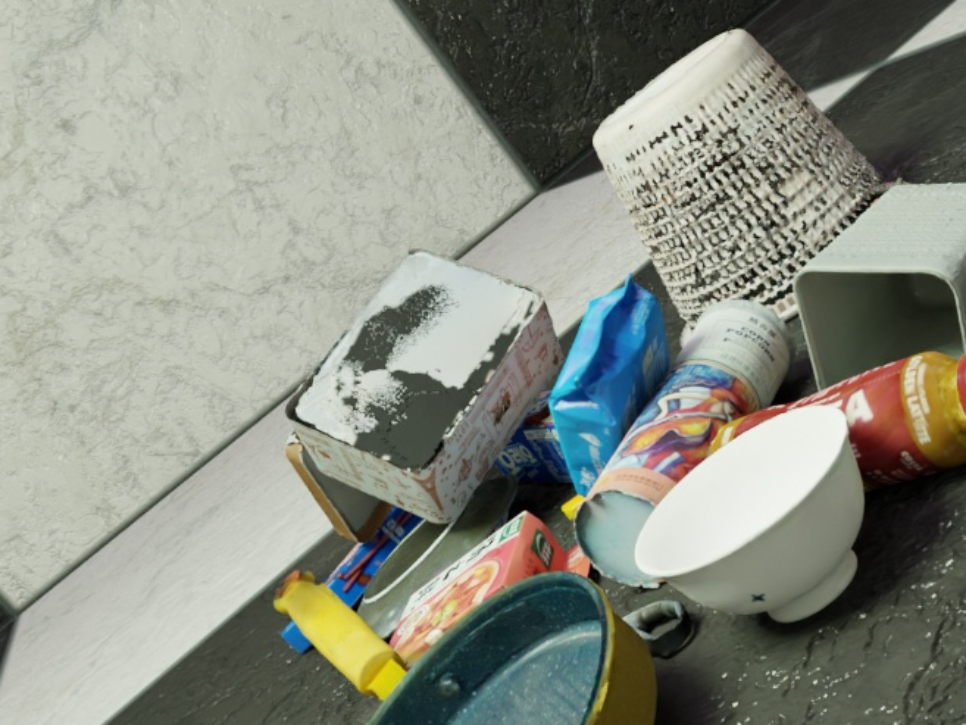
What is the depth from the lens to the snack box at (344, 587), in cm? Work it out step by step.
Edge pixels: (409, 513), (292, 648)
Real size across the view ≈ 15.0 cm
Size in pixels = √((409 - 292)² + (648 - 513)²) = 179 px
Focal length ≈ 1350 px
Depth = focal length · real size / size in pixels = 1350 · 15.0 / 179 = 113.1 cm
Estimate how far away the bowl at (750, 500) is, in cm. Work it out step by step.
Edge pixels: (644, 522), (862, 522)
Real size across the view ≈ 10.2 cm
Size in pixels = 862 - 644 = 218 px
Depth = focal length · real size / size in pixels = 1350 · 10.2 / 218 = 63.2 cm
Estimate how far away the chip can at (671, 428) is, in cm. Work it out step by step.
Edge pixels: (768, 307), (602, 575)
Real size across the view ≈ 19.2 cm
Size in pixels = √((768 - 602)² + (575 - 307)²) = 315 px
Depth = focal length · real size / size in pixels = 1350 · 19.2 / 315 = 82.3 cm
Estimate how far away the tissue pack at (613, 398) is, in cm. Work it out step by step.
Edge pixels: (653, 294), (570, 478)
Real size across the view ≈ 12.9 cm
Size in pixels = √((653 - 570)² + (478 - 294)²) = 202 px
Depth = focal length · real size / size in pixels = 1350 · 12.9 / 202 = 86.2 cm
